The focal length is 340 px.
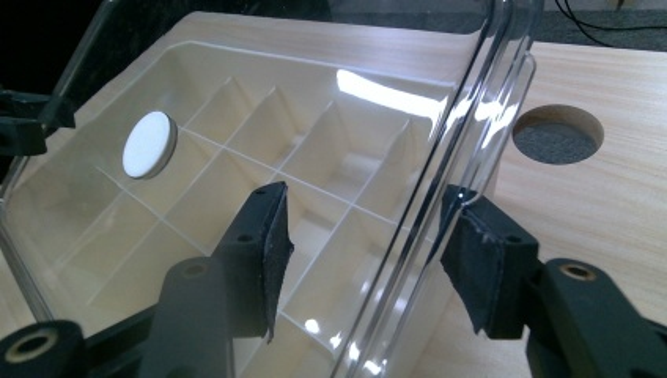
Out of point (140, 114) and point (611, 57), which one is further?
point (140, 114)

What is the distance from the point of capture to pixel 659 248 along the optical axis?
166 millimetres

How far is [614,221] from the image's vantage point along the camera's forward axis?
7.02 inches

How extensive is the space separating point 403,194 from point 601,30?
1.233m

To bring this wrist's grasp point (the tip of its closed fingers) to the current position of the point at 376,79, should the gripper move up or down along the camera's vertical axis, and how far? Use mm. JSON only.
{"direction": "up", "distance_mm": 67}

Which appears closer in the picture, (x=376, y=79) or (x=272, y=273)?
(x=272, y=273)

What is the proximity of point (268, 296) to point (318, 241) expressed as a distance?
5.93 inches

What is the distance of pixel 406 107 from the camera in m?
0.194

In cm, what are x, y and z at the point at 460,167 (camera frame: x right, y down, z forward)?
(3.4, -0.6, 9.2)

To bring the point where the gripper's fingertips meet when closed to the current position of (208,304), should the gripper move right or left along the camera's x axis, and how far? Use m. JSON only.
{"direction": "left", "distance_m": 0.030}

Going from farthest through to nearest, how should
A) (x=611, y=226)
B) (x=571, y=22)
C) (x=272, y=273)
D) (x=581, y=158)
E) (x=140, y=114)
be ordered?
(x=571, y=22)
(x=140, y=114)
(x=581, y=158)
(x=611, y=226)
(x=272, y=273)

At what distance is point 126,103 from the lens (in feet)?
0.939

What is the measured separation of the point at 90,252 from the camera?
24.5 centimetres

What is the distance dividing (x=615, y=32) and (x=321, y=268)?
1312 millimetres

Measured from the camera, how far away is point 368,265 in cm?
20.7

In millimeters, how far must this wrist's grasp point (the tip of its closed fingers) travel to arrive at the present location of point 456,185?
33

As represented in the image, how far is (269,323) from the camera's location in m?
0.080

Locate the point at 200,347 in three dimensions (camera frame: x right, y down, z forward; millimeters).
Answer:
(-19, 23, 49)

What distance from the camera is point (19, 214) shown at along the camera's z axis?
242 millimetres

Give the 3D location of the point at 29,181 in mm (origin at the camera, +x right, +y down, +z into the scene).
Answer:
(-220, -5, 245)

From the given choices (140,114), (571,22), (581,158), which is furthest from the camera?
(571,22)

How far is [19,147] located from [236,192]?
0.138 metres

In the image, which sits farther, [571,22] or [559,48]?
[571,22]

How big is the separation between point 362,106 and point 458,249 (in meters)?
0.145

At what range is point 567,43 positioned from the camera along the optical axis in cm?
105.8

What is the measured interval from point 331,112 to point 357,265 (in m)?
0.100

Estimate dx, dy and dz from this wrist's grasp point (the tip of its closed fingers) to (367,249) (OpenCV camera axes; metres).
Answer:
(0.012, 0.031, 0.097)
